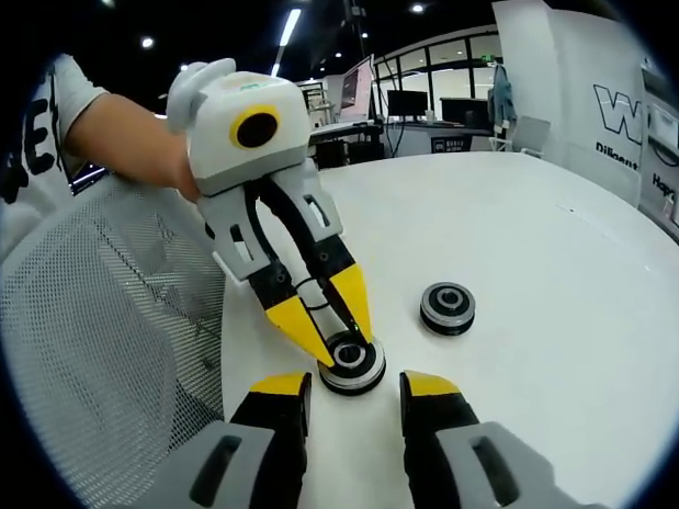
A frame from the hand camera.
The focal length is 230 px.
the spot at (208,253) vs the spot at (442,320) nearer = The spot at (442,320)
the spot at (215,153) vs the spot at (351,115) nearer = The spot at (215,153)
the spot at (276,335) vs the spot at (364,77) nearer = The spot at (276,335)
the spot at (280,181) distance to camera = 0.15 m
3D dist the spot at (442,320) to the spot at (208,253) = 0.28 m
